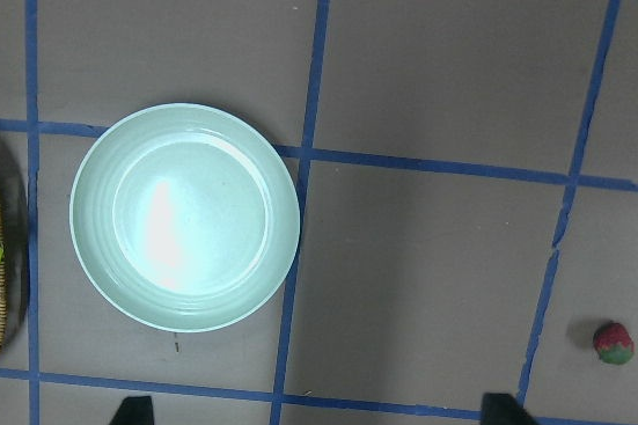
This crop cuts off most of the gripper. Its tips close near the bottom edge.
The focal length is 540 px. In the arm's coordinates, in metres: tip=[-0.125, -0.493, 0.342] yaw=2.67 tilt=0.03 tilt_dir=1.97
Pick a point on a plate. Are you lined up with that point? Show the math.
Plate: pixel (183, 205)
Going straight down, the gripper lands at: (290, 239)
Gap right in the picture ≈ -0.092 m
Gap up in the picture ≈ 0.029 m
Picture right, in the arm's axes = (cos(yaw), sin(yaw)) = (cos(2.67), sin(2.67)) = (-0.891, 0.454)
Picture up, in the arm's axes = (-sin(yaw), cos(yaw)) = (-0.454, -0.891)
Move = gap right × picture right + gap up × picture up = -0.092 × (-0.891, 0.454) + 0.029 × (-0.454, -0.891) = (0.069, -0.068) m
New position = tip + move = (-0.125, -0.493) + (0.069, -0.068) = (-0.056, -0.561) m
Distance to move = √(0.069² + (-0.068)²) = 0.097 m
Lined up (within 0.02 m)? 0.097 ≥ 0.02, so no
